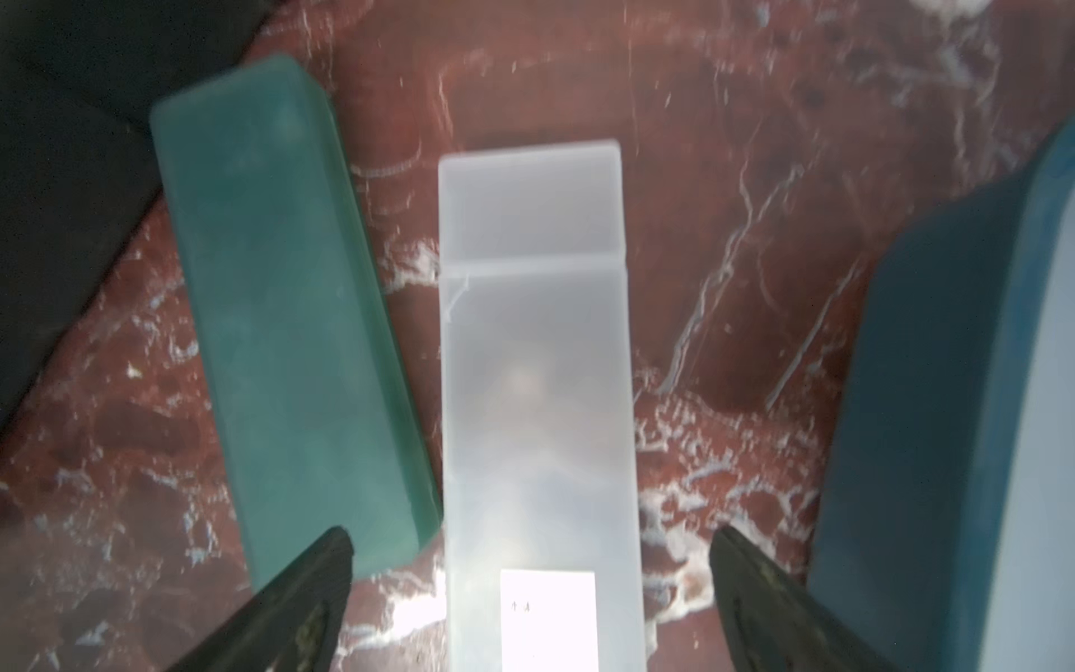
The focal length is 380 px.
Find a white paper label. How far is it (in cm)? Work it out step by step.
Position in the image: (546, 600)
Opposite edges: (501, 620), (596, 620)
Size in the image = 596 − 501 = 95 px
Physical size ≈ 3.5 cm
Depth = focal length × physical size / size in the image = 380 × 3.5 / 95 = 14.0 cm
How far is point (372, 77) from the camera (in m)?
0.18
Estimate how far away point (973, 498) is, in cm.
8.1
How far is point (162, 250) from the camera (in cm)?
18.3
